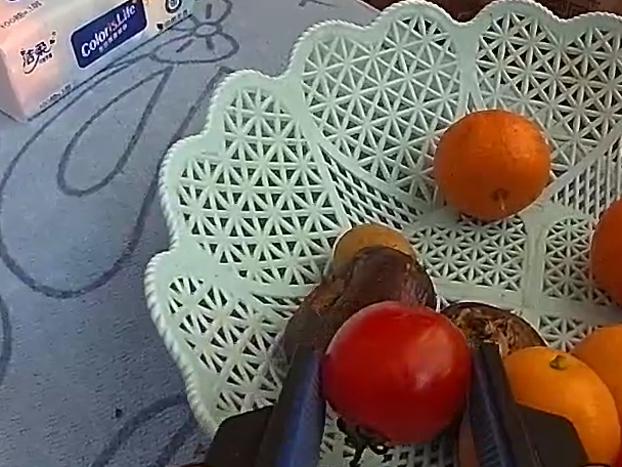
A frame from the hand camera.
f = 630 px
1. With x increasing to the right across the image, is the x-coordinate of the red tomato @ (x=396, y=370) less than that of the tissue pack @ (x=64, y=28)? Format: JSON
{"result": "no"}
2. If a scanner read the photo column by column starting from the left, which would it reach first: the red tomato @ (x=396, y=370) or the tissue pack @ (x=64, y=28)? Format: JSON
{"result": "the tissue pack"}
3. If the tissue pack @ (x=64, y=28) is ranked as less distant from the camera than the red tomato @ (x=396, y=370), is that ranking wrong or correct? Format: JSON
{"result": "wrong"}
